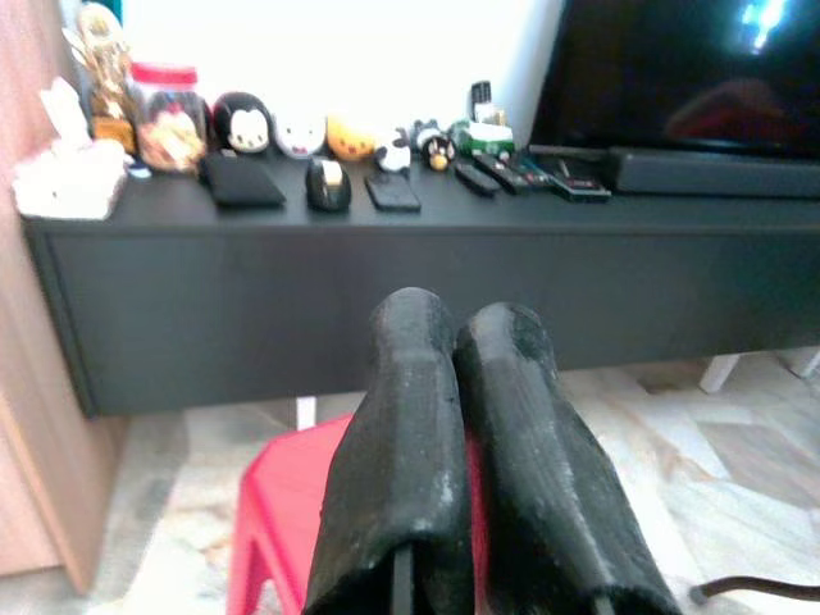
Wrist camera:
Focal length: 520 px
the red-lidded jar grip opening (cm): 10.2
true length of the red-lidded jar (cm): 16.1
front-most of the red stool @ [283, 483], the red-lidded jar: red stool
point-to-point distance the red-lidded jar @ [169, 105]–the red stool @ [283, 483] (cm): 62.4
